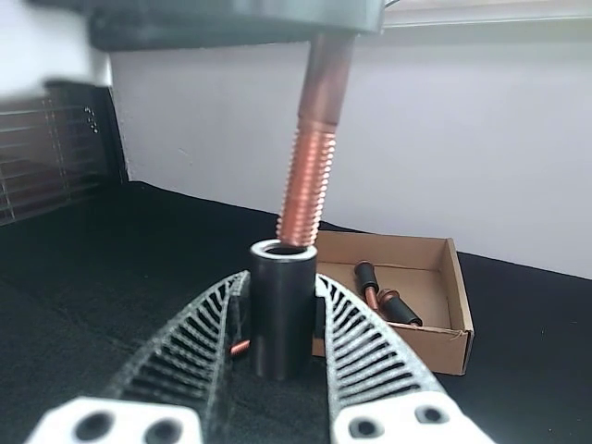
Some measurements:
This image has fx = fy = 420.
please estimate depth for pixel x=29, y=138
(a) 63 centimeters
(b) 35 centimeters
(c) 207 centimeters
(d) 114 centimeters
(a)
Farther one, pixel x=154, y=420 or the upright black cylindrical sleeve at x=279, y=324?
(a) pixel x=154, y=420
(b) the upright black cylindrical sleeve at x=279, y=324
(b)
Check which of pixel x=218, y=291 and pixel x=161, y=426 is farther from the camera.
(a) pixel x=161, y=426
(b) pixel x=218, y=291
(b)
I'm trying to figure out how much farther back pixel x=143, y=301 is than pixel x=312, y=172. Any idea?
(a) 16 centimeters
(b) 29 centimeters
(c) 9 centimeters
(b)
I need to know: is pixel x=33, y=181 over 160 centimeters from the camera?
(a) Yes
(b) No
(b)
